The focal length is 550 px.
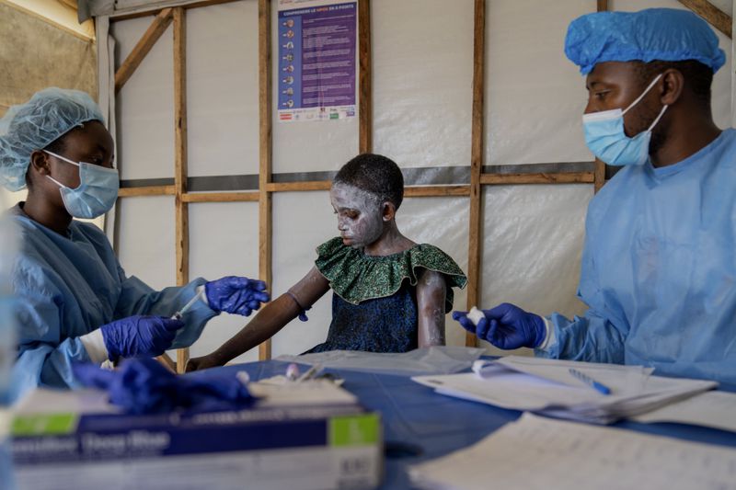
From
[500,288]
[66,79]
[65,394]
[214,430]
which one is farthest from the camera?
[66,79]

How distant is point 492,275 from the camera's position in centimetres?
343

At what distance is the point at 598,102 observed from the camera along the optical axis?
1.66m

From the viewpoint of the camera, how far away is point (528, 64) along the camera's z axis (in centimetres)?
332

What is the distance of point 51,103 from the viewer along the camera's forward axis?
6.07ft

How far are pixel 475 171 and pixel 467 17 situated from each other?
3.18ft

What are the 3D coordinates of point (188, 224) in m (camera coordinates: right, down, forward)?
(-1.38, -0.15, 4.20)

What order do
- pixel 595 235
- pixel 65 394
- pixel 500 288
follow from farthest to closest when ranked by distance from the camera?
pixel 500 288 > pixel 595 235 > pixel 65 394

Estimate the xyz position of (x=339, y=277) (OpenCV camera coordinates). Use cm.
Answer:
(-12, 13, 220)

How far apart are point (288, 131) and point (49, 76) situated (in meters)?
1.73

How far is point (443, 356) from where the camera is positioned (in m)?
1.39

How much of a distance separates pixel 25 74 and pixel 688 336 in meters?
4.09

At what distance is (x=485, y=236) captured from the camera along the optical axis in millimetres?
3451

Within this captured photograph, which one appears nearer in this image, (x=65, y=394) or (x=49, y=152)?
(x=65, y=394)

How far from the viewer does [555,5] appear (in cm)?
324

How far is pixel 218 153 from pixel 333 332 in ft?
7.88

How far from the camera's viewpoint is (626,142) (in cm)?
163

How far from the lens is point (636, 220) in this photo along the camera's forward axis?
1.60 metres

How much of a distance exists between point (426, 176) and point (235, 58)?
1.69 meters

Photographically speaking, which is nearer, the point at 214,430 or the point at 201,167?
the point at 214,430

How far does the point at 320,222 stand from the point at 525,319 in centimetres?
243

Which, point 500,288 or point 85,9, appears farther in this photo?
point 85,9

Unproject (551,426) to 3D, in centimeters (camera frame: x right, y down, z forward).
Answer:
(26, 26, 79)
